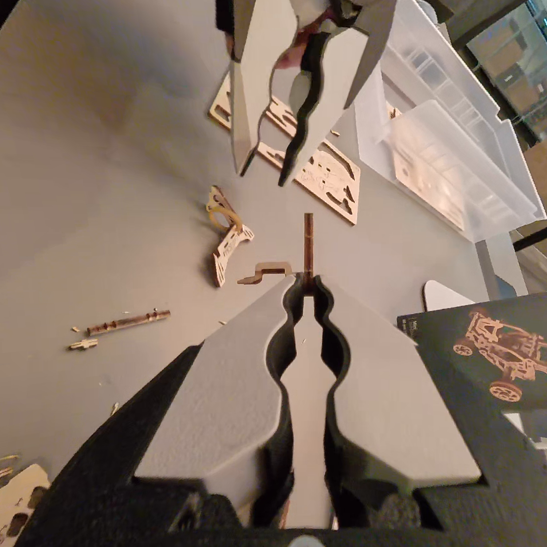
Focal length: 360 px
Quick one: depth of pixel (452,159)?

~41.3 centimetres

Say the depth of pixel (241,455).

~6.4 centimetres

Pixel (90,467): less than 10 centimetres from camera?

Yes

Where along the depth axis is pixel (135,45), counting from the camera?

~29.6 centimetres

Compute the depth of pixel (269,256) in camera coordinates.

~28.1 centimetres

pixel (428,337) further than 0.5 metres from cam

No

